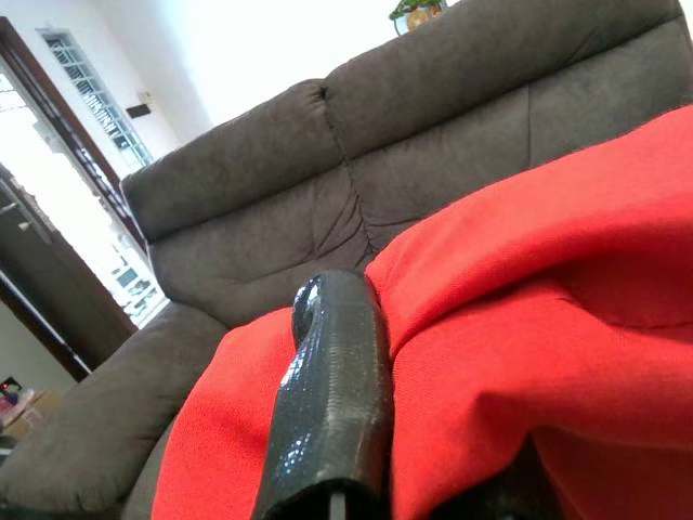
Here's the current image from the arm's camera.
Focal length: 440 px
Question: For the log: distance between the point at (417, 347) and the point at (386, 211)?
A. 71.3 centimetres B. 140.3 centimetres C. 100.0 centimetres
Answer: C

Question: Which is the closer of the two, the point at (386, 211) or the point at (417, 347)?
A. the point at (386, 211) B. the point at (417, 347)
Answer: B

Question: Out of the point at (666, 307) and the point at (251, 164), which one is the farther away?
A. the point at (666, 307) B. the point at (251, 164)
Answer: B

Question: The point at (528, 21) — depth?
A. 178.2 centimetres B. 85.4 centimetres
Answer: B

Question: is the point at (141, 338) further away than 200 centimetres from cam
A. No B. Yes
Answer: A

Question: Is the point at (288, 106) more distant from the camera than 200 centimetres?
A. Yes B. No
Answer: B

